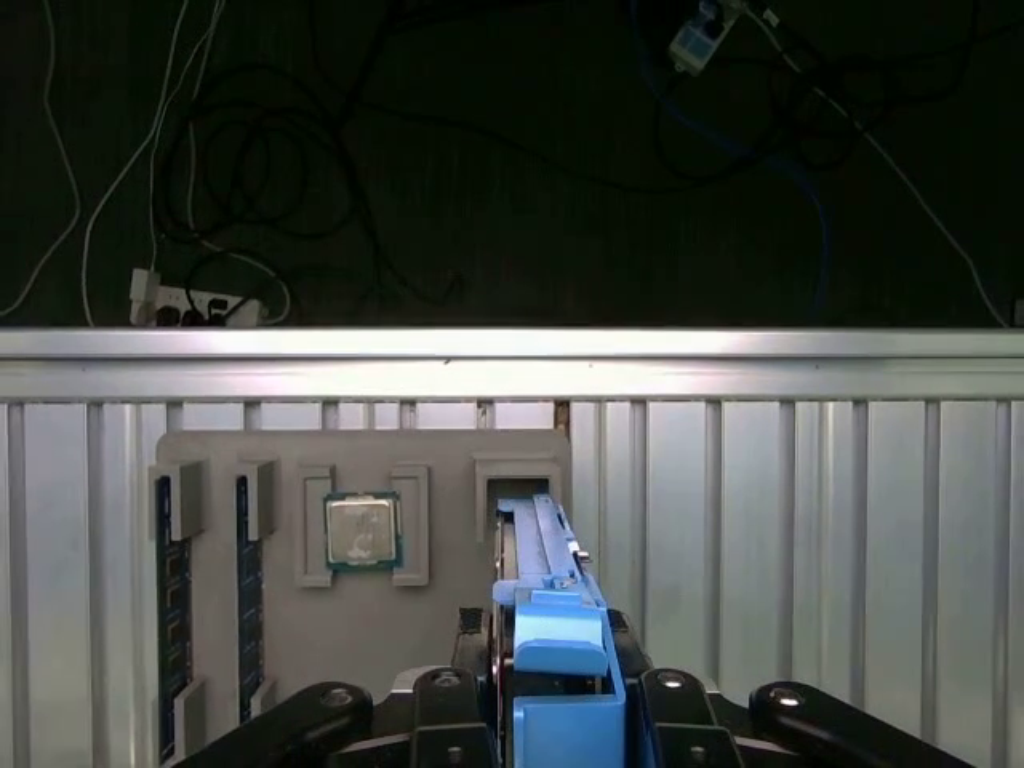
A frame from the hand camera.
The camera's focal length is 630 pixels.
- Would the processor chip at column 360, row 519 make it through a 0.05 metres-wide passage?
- yes
